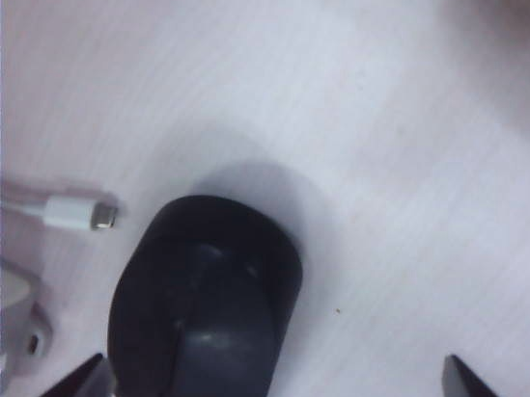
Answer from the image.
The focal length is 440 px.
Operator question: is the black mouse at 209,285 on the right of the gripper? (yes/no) No
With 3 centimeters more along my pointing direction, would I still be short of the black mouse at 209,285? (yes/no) Yes
